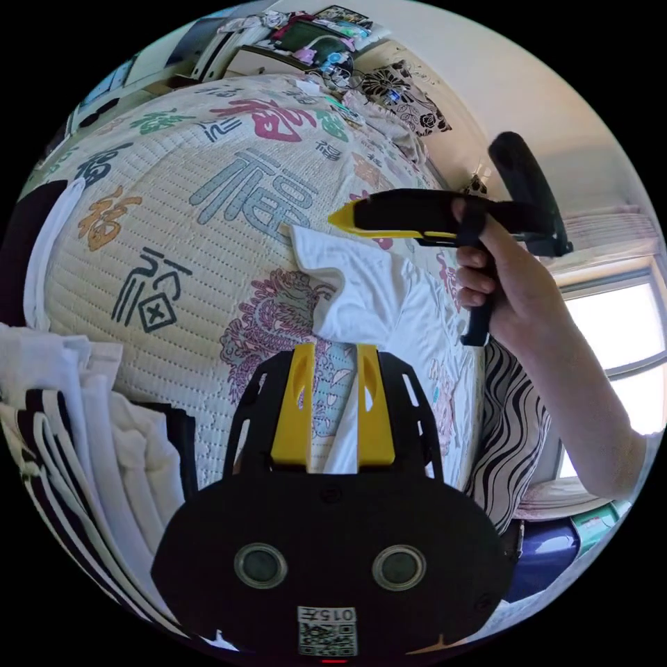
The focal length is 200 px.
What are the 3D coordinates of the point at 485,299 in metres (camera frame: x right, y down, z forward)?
(0.132, -0.037, 0.142)

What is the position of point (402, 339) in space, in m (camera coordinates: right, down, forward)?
(0.111, -0.003, 0.318)

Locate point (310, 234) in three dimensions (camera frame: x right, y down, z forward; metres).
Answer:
(-0.033, -0.136, 0.227)

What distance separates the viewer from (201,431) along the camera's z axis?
12.8 cm

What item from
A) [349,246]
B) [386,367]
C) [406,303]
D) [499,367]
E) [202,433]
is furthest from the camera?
[499,367]

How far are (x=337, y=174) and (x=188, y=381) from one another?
0.396 m

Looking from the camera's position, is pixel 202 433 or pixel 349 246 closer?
pixel 202 433

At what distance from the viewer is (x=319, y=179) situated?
25.4cm

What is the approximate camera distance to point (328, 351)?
0.218 metres

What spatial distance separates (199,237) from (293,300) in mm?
115

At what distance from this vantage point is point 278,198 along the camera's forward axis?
203 mm

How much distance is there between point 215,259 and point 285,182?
16.3 centimetres

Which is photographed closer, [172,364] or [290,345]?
[172,364]

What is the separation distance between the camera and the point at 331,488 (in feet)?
0.156

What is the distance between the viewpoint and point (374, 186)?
367mm

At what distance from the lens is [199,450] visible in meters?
0.124

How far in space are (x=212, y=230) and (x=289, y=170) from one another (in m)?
0.169

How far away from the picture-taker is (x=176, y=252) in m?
0.125

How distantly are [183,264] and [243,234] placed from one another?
2.75 inches

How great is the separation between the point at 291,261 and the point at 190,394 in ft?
0.546

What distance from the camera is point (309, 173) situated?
0.798 feet

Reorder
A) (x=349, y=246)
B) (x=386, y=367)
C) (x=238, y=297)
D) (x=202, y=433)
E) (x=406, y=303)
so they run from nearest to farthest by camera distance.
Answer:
(x=386, y=367), (x=202, y=433), (x=238, y=297), (x=349, y=246), (x=406, y=303)
